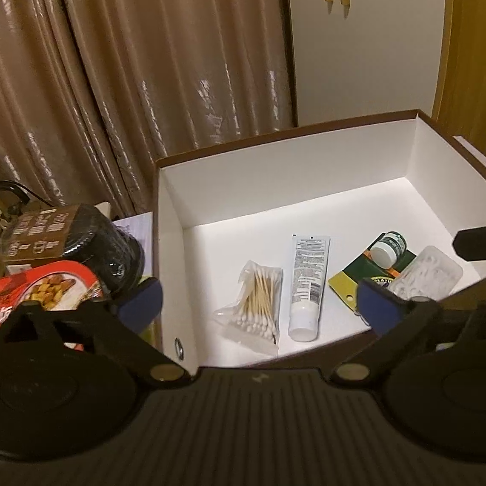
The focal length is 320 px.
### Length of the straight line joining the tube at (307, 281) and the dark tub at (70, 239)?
25.8 cm

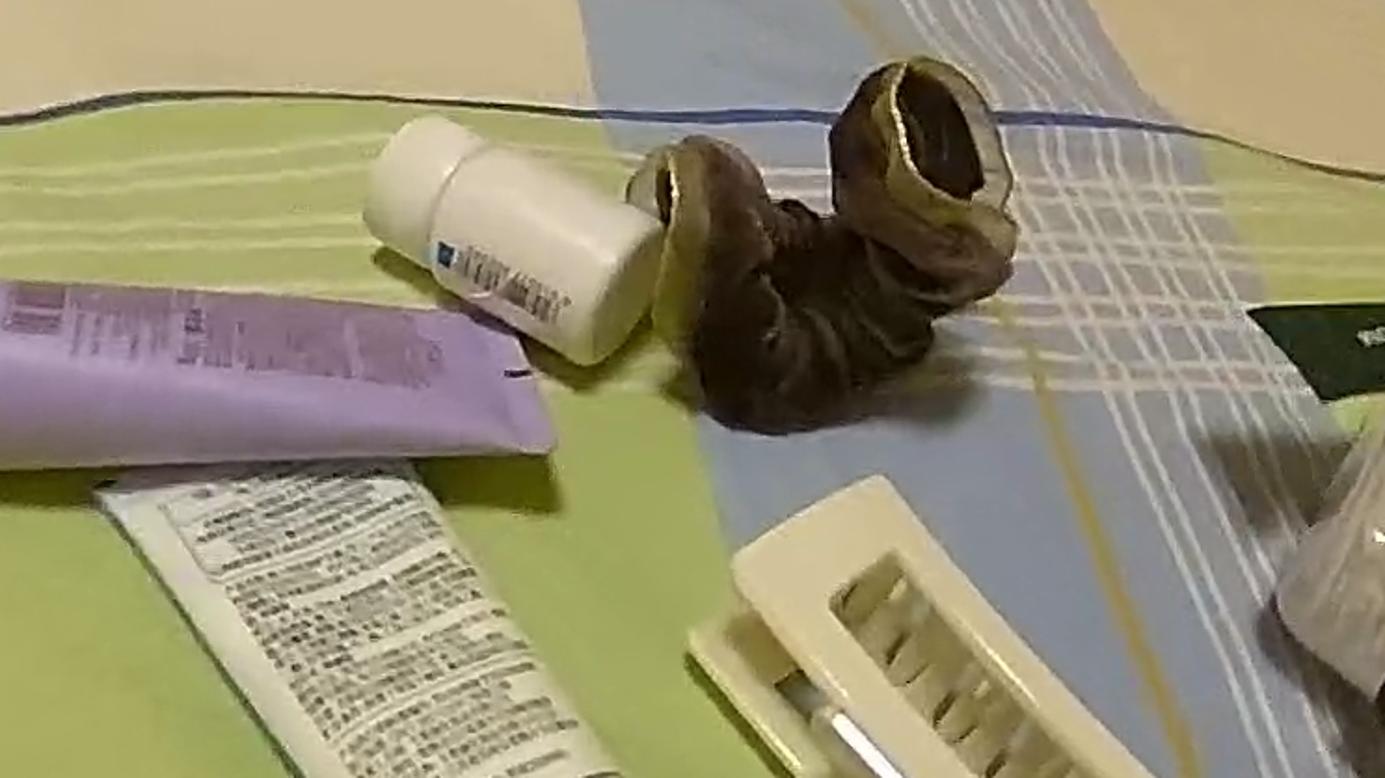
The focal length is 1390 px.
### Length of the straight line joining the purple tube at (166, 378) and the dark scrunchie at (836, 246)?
10.8 cm

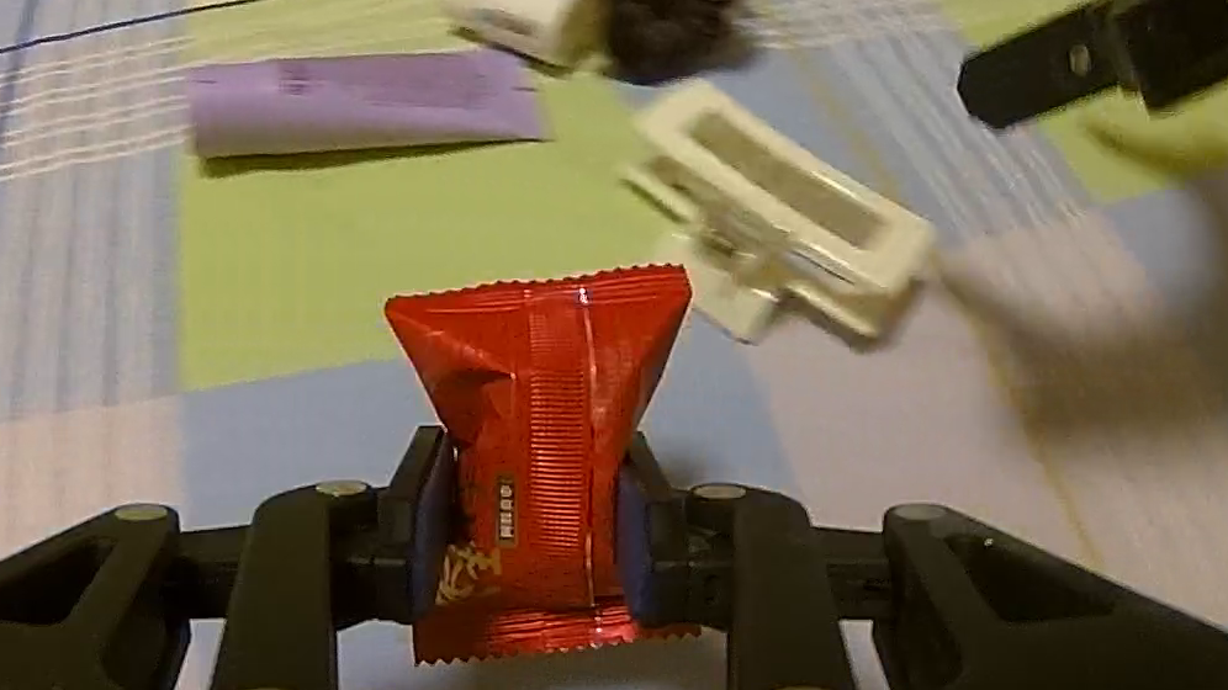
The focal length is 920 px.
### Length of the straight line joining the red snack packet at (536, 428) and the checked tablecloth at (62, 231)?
19.7 cm

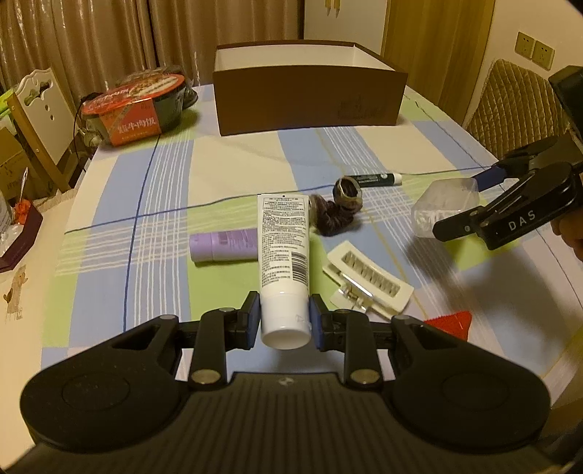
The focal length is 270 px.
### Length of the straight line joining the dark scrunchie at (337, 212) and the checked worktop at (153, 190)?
25.4 cm

